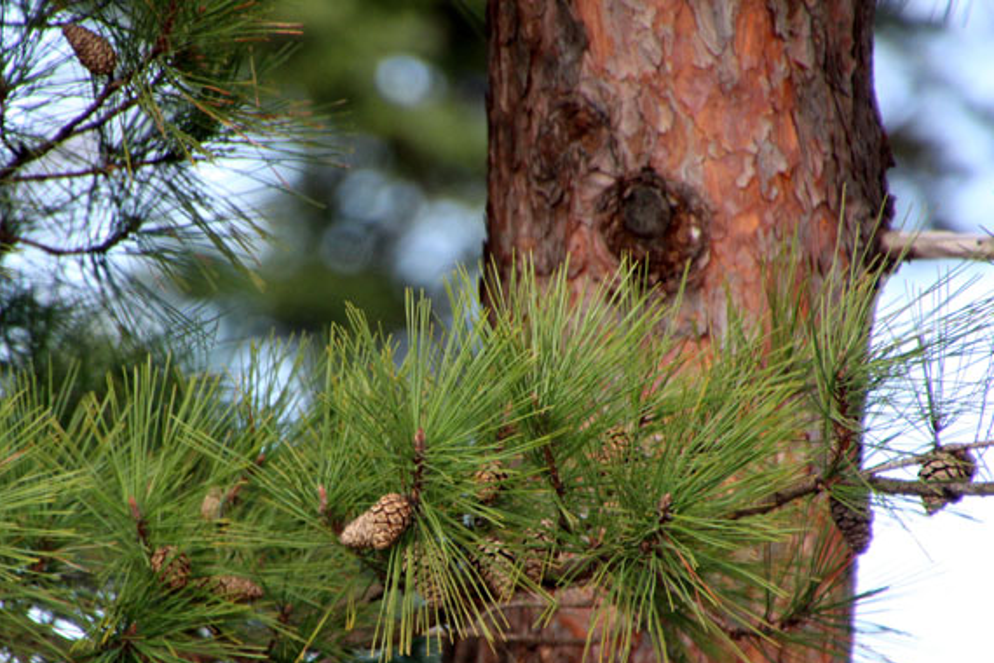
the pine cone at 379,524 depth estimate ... 1.0 metres.
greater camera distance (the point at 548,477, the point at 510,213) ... The point at 510,213.
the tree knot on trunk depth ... 1.4 metres.
